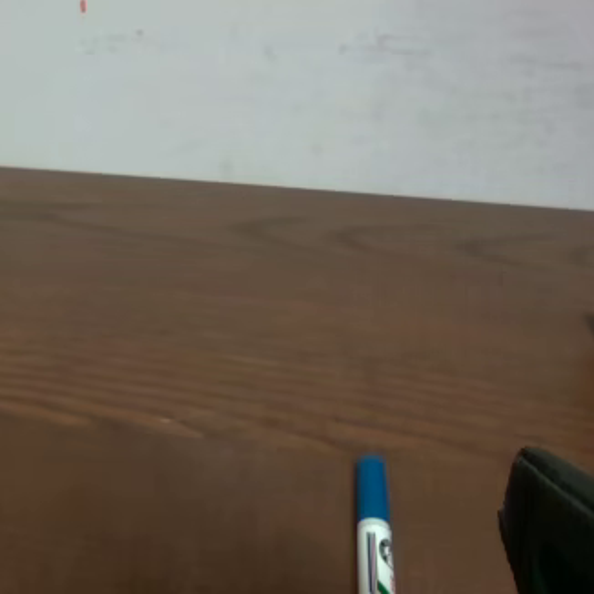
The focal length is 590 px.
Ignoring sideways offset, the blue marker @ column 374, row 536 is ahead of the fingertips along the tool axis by 4.3 in.
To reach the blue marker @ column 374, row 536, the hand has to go right.
